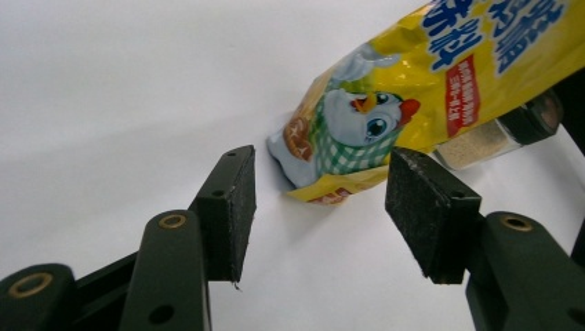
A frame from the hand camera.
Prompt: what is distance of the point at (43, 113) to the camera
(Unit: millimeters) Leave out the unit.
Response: 149

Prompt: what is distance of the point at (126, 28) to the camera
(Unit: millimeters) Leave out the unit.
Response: 188

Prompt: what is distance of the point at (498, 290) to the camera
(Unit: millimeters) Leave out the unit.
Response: 62

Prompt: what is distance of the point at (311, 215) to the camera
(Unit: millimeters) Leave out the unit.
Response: 202

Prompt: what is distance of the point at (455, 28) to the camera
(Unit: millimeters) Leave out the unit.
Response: 129

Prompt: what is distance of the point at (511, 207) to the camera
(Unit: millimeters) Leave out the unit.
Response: 331

